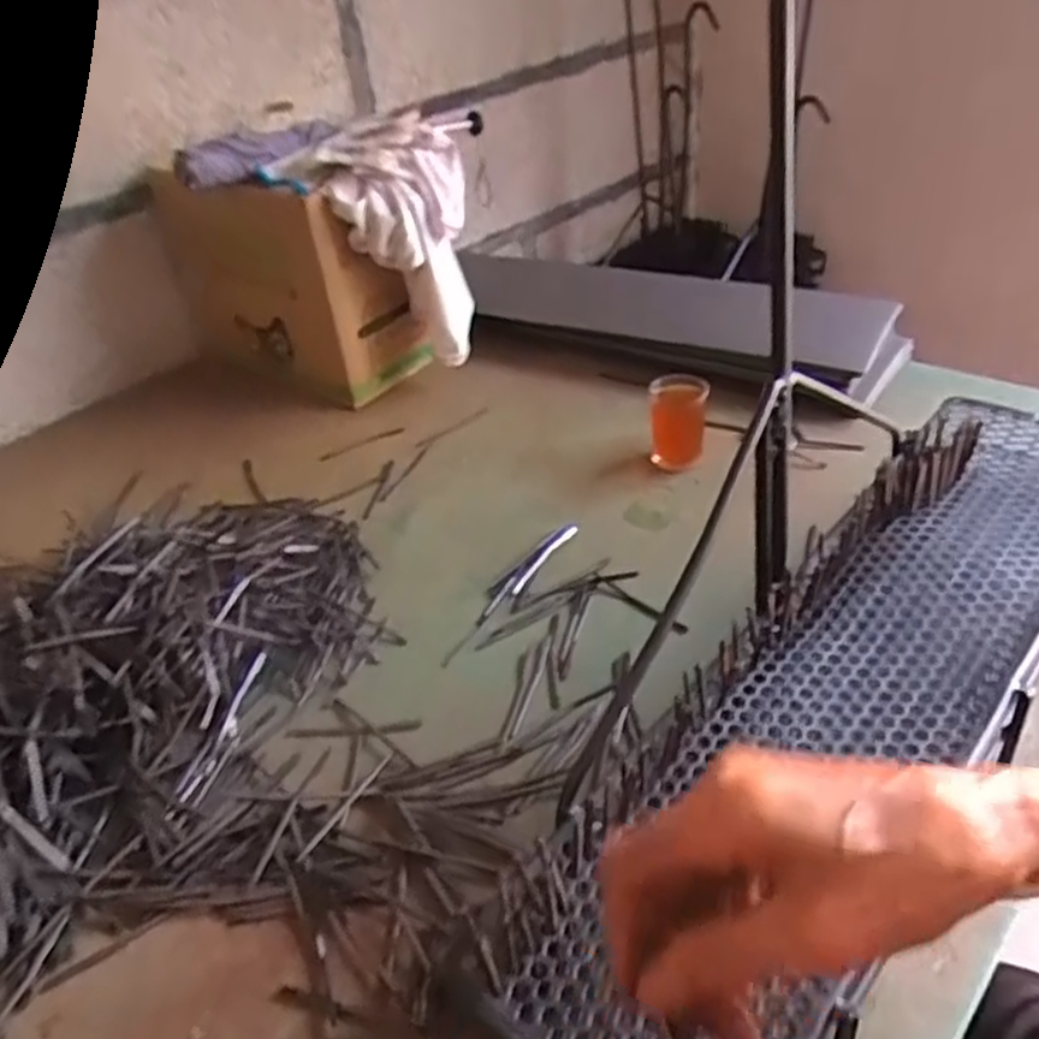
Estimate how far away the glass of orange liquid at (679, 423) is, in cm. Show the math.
Edge pixels: (679, 373), (679, 471)
Real span ≈ 9.4 cm
Apparent span = 471 - 373 = 98 px
Focal length ≈ 870 px
Depth = focal length * real span / apparent span = 870 * 9.4 / 98 = 83.4 cm
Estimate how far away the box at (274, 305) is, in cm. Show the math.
Edge pixels: (163, 241), (429, 347)
Real span ≈ 33.4 cm
Apparent span = sqrt((429 - 163)^2 + (347 - 241)^2) = 286 px
Depth = focal length * real span / apparent span = 870 * 33.4 / 286 = 101.6 cm
